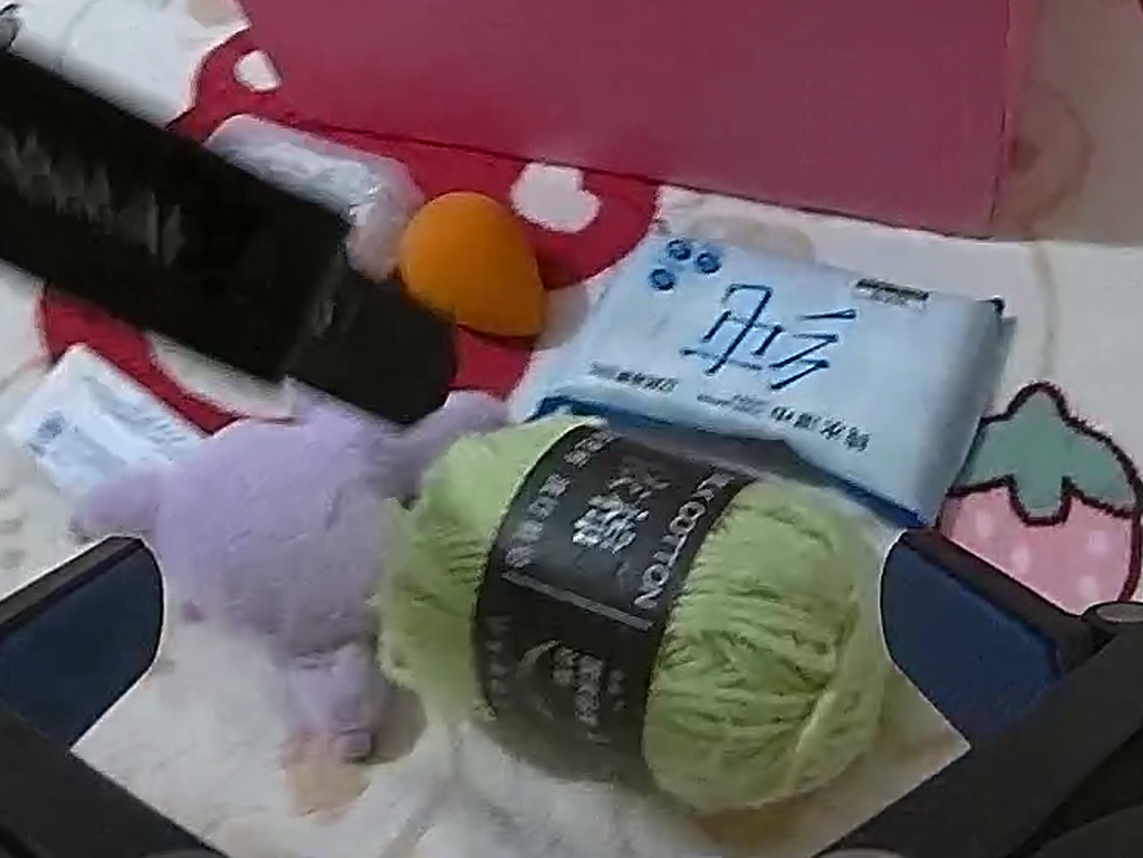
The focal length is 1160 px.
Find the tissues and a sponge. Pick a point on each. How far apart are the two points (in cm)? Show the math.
Tissues: pixel (772, 375), depth ≈ 32.1 cm
Sponge: pixel (476, 267), depth ≈ 37.5 cm
Offset across the image ≈ 9.1 cm
Depth offset = 37.5 - 32.1 = 5.4 cm
Straight-line distance = √(offset across the image² + depth offset²) = √(9.1² + 5.4²) = 10.6 cm
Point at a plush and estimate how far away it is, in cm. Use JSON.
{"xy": [276, 530], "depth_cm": 30.4}
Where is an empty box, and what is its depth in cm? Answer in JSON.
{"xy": [648, 19], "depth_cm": 35.3}
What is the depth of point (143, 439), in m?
0.35
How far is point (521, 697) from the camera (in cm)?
25.3
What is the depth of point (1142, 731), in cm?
7.6
